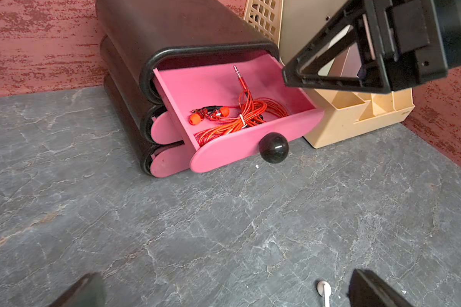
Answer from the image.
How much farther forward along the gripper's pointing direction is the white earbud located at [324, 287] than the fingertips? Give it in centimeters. Estimated 13.2 centimeters.
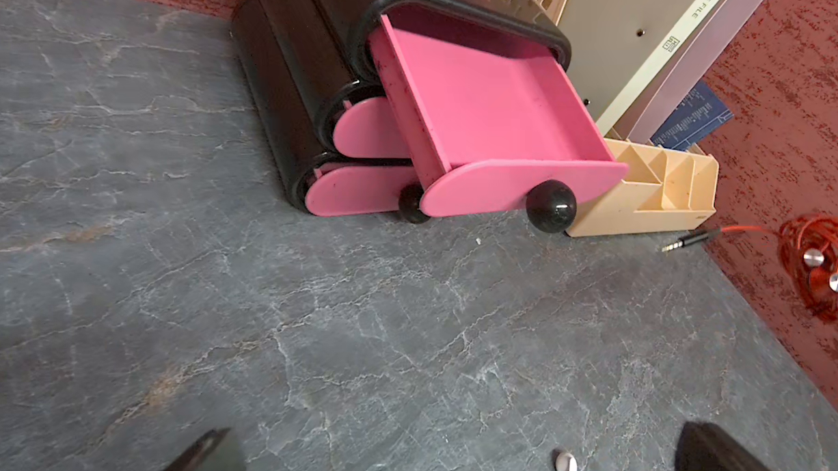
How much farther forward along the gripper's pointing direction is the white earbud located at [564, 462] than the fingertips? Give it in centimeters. Estimated 14.3 centimeters.
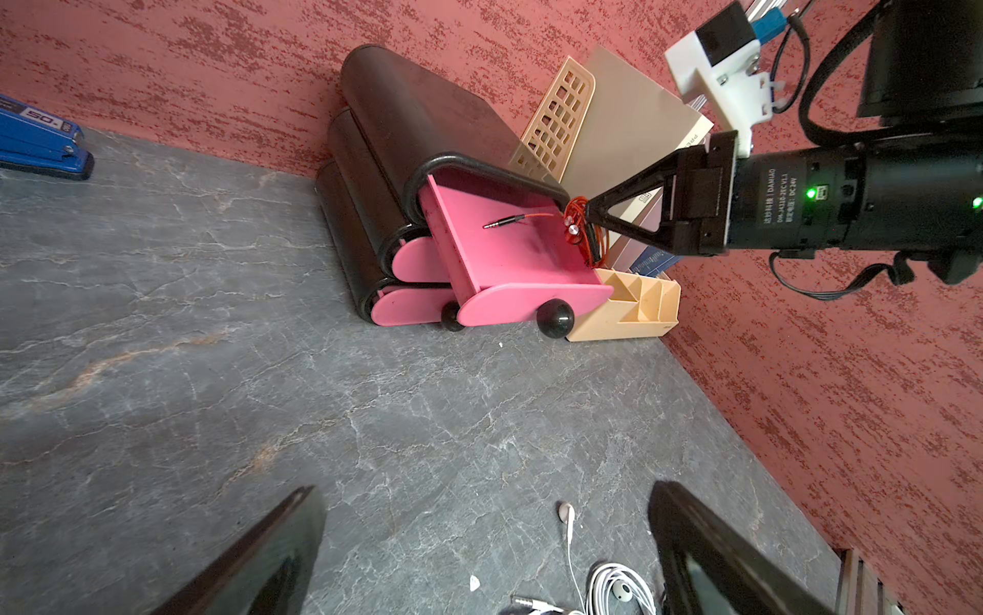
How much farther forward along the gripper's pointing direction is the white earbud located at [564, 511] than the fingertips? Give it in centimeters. Estimated 14.3 centimeters.
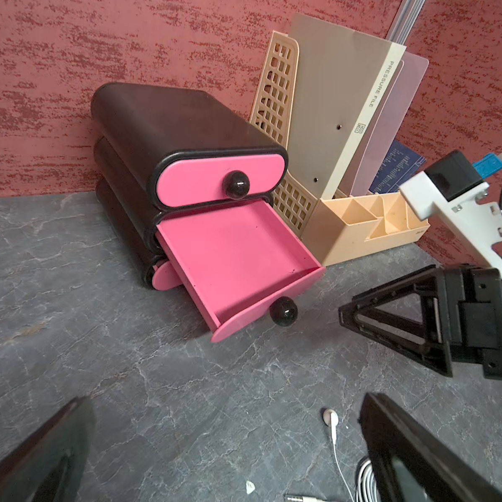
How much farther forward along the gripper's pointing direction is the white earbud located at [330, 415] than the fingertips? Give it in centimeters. Estimated 13.4 centimeters.
